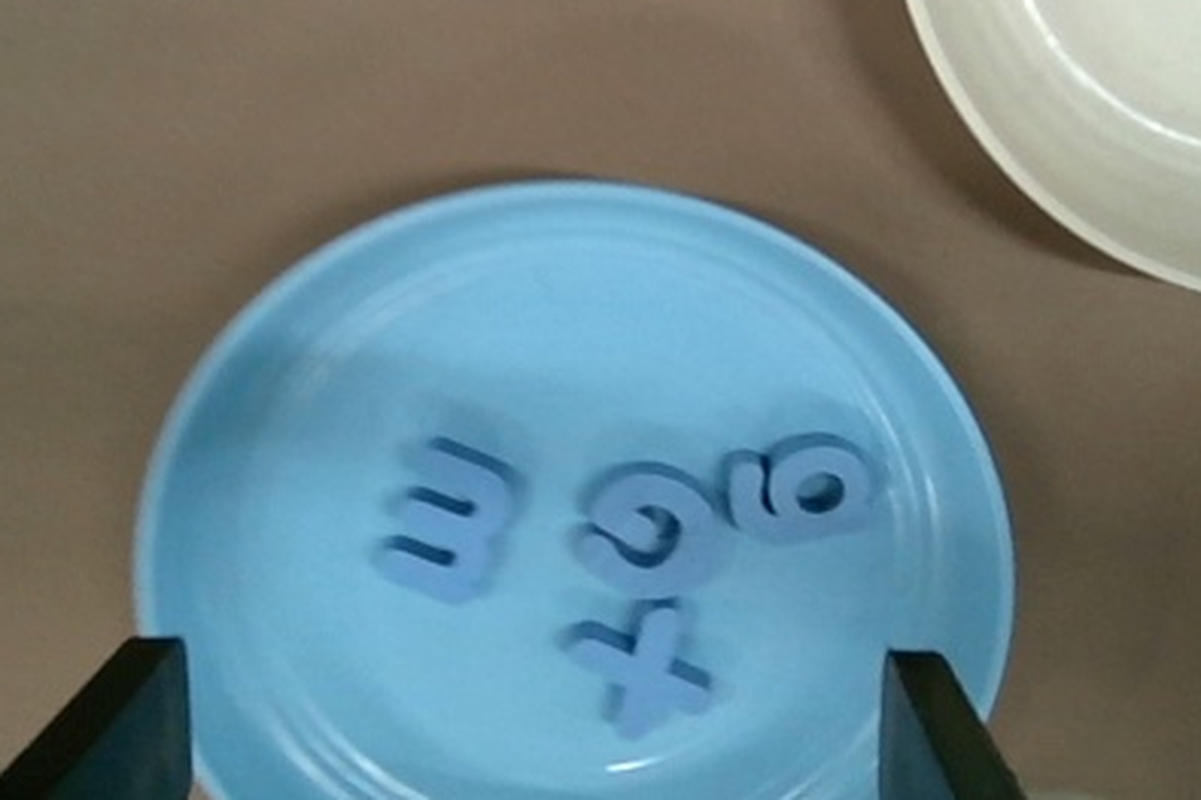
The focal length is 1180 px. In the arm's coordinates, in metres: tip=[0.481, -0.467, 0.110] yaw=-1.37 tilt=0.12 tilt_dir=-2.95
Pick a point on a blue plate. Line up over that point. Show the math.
Blue plate: pixel (557, 503)
Going straight down, the gripper lands at: (568, 422)
Error right in the picture ≈ -0.003 m
Error up in the picture ≈ -0.021 m
Picture right, in the arm's axes = (cos(yaw), sin(yaw)) = (cos(-1.37), sin(-1.37)) = (0.199, -0.980)
Picture up, in the arm's axes = (-sin(yaw), cos(yaw)) = (0.980, 0.199)
Move = error right × picture right + error up × picture up = -0.003 × (0.199, -0.980) + (-0.021) × (0.980, 0.199) = (-0.021, -0.001) m
Target = tip + move = (0.481, -0.467) + (-0.021, -0.001) = (0.460, -0.468) m
Length of the move = √((-0.021)² + (-0.001)²) = 0.021 m
Lined up before the move (within 0.02 m)? 0.021 ≥ 0.02, so no
